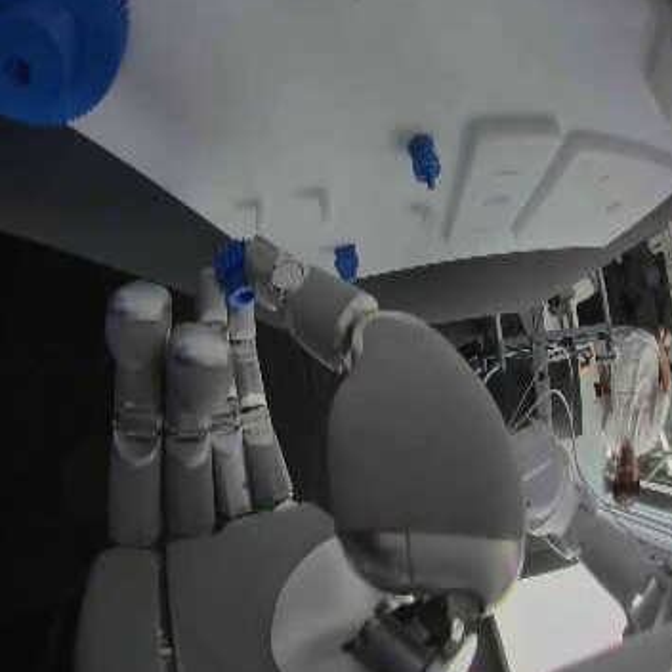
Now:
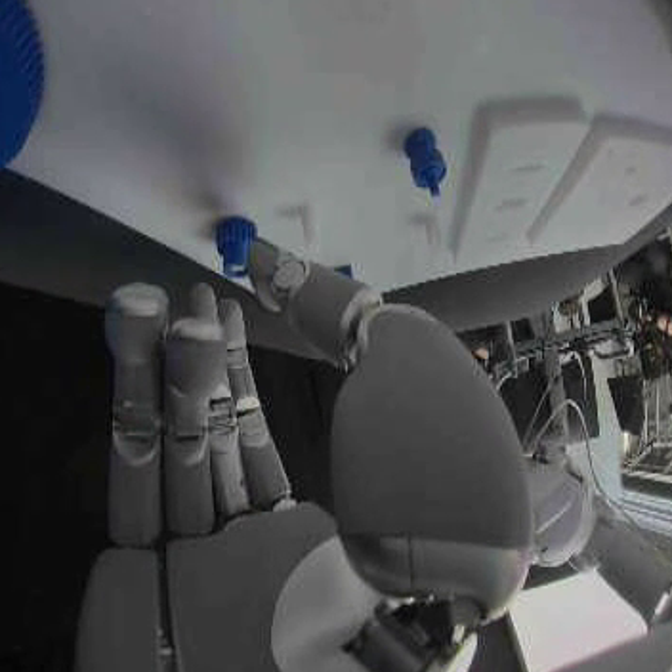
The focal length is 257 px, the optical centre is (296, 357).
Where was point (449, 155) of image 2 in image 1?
[443, 157]
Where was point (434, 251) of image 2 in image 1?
[429, 236]
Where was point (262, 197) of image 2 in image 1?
[288, 178]
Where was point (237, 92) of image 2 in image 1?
[283, 93]
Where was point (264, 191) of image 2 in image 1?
[290, 174]
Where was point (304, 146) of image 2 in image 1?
[328, 140]
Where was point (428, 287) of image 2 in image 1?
[423, 271]
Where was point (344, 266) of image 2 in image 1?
[350, 245]
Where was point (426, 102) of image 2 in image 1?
[427, 115]
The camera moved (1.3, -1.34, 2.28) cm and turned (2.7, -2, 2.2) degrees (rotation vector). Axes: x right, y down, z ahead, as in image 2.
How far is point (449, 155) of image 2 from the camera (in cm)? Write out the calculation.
Match in image 1: (443, 157)
Lens distortion: too large to triangulate
Depth: about 8.9 cm
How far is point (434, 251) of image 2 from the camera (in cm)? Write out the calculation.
Match in image 1: (429, 236)
Lens distortion: too large to triangulate
Depth: about 17.3 cm
